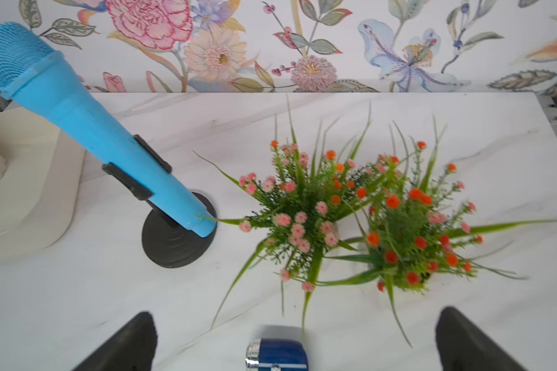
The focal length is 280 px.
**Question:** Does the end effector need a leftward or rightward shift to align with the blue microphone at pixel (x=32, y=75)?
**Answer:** left

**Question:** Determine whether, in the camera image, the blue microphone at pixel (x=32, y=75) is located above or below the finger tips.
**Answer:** above

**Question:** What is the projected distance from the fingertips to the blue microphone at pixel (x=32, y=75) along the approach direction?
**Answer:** 13.7 cm

